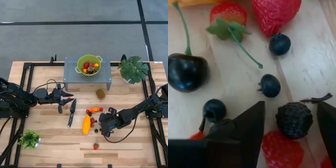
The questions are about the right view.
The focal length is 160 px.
Query: The knobbly blackberry at (294, 119): how wide? Round it.
Result: 2 centimeters
Query: Along the viewing direction, how far away is the knobbly blackberry at (294, 119)? Round it.
Result: 10 centimeters
Query: Estimate the distance that separates the knobbly blackberry at (294, 119) and the glossy dark cherry at (186, 71). Round it.
Result: 7 centimeters
